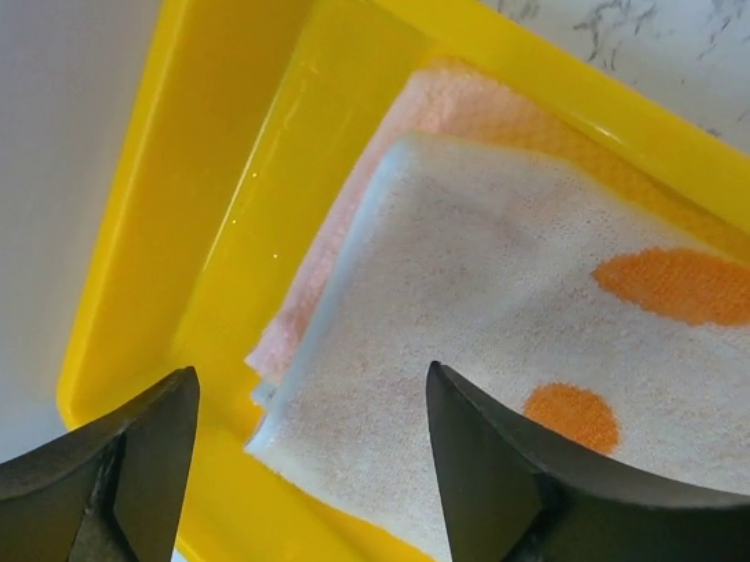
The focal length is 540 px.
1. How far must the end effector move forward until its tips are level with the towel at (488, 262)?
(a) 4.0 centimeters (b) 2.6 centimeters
b
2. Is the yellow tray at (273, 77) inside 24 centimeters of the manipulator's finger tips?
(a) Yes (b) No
a
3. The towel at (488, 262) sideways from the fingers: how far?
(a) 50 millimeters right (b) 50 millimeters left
a
